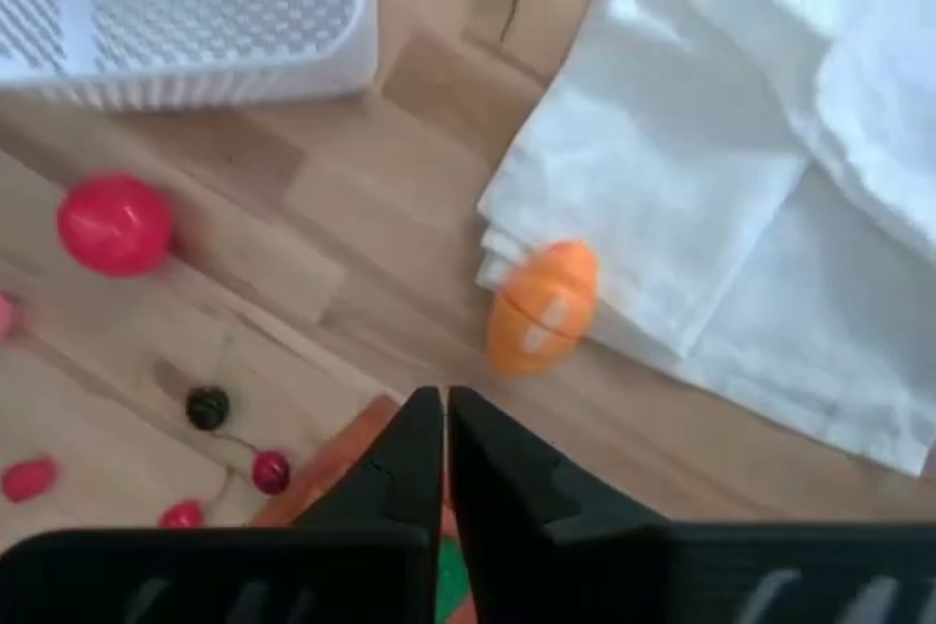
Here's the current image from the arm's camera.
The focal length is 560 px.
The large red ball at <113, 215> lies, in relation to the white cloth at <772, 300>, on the left side of it in the image.
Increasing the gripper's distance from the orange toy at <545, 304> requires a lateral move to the left.
